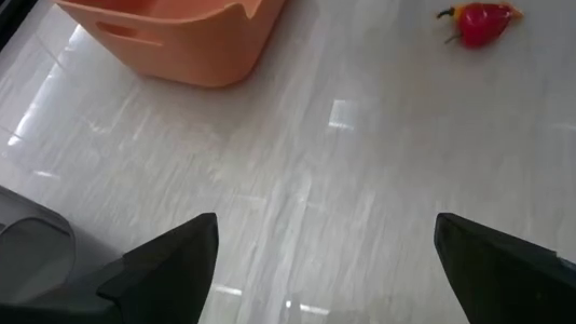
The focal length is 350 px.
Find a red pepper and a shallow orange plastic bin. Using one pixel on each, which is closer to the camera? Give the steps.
Red pepper: at (483, 18), depth ≈ 24.8 cm
Shallow orange plastic bin: at (181, 25), depth ≈ 19.5 cm
Comparison: 19.5 < 24.8
Closer: shallow orange plastic bin
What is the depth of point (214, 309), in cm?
20.6
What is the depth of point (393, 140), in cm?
23.8
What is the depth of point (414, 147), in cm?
23.4
